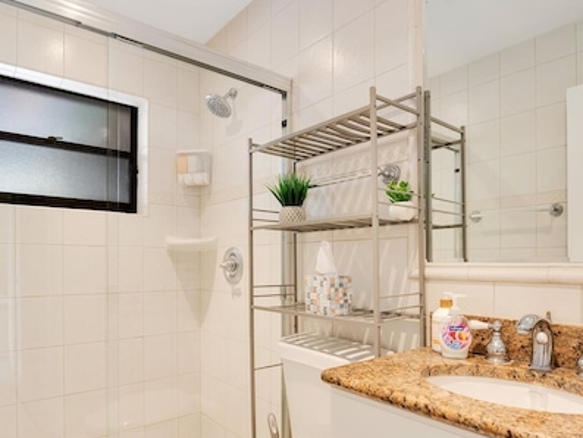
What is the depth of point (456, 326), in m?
1.065
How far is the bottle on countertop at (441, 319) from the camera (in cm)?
111.4
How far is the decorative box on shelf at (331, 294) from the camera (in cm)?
139.0
